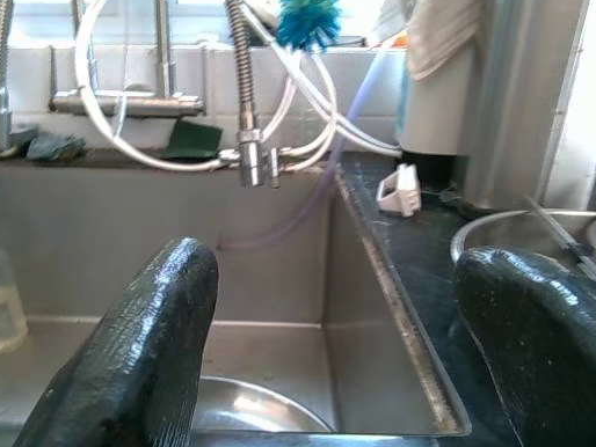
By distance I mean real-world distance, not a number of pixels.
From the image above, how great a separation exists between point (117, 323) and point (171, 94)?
52.7cm

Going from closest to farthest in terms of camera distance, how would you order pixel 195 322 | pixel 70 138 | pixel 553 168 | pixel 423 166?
1. pixel 195 322
2. pixel 553 168
3. pixel 423 166
4. pixel 70 138

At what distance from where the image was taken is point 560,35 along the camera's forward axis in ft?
1.13

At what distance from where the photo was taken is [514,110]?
36.7 cm

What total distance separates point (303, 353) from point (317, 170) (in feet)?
0.75

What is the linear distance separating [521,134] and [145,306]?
1.210ft

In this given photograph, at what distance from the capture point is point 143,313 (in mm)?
66

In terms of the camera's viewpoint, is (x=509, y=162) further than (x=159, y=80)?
No

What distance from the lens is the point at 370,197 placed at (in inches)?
17.40

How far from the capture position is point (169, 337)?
0.214 ft

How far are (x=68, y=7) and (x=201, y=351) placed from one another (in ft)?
2.29

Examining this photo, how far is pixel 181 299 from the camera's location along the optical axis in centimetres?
7.4

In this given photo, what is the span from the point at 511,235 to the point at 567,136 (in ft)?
0.37

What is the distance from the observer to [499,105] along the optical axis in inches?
14.68

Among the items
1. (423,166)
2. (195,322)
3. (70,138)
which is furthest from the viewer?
(70,138)

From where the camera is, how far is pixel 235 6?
41.3 centimetres

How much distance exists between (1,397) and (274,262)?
35.7 cm

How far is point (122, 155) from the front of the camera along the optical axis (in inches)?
22.73

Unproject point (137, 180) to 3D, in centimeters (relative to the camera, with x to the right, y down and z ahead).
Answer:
(-20.1, -5.4, 56.1)

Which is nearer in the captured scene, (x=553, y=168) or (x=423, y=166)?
(x=553, y=168)

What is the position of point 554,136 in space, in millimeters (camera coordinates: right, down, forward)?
(196, -67, 363)

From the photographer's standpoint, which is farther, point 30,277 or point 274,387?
point 30,277

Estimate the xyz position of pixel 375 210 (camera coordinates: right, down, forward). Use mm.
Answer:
(67, -12, 410)
